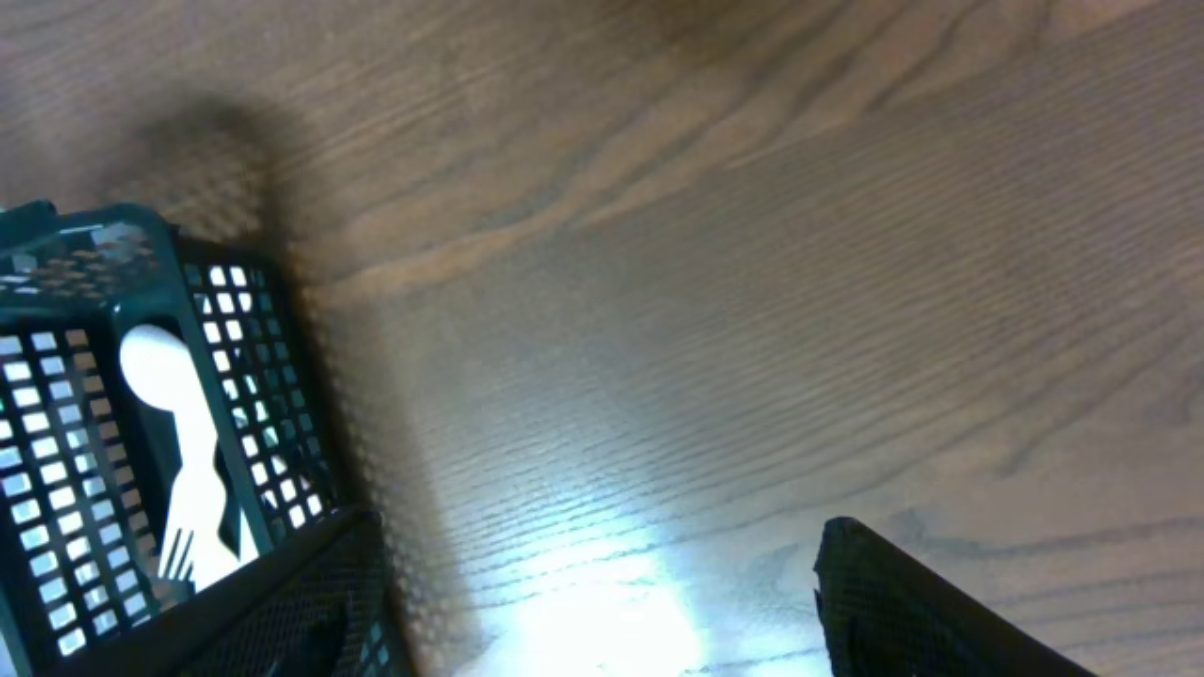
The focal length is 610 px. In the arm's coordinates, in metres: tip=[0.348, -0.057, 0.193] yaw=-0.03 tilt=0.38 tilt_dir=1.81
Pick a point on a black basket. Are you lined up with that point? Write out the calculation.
Black basket: at (102, 269)
Going straight down, the gripper lands at: (642, 382)
Error right in the image ~ -0.243 m
Error up in the image ~ 0.052 m
Image right, in the arm's axes = (cos(yaw), sin(yaw)) = (cos(-0.03), sin(-0.03)) = (1.000, -0.030)
Image up, in the arm's axes = (-sin(yaw), cos(yaw)) = (0.030, 1.000)
Move = error right * image right + error up * image up = -0.243 * (1.000, -0.030) + 0.052 * (0.030, 1.000) = (-0.241, 0.059) m
Goal = tip + move = (0.348, -0.057) + (-0.241, 0.059) = (0.107, 0.002) m
Distance to move = sqrt((-0.241)**2 + 0.059**2) = 0.248 m
Lined up (within 0.02 m)? 0.248 >= 0.02, so no
